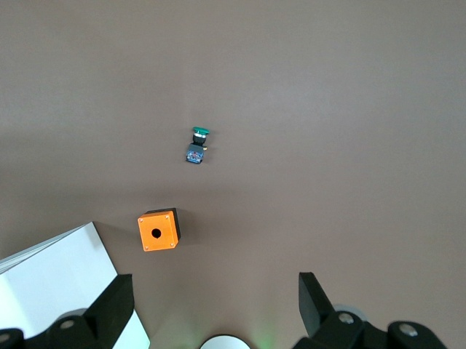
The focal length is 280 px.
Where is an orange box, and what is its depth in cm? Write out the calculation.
Location: (159, 228)
Edges: (156, 210), (162, 248)
Apparent span = √((162 − 156)² + (248 − 210)²) = 38 px
Actual span ≈ 8.6 cm
Depth = focal length × actual span / apparent span = 280 × 8.6 / 38 = 63.4 cm
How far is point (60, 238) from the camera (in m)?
0.60
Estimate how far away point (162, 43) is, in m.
0.62
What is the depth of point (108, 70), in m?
0.64
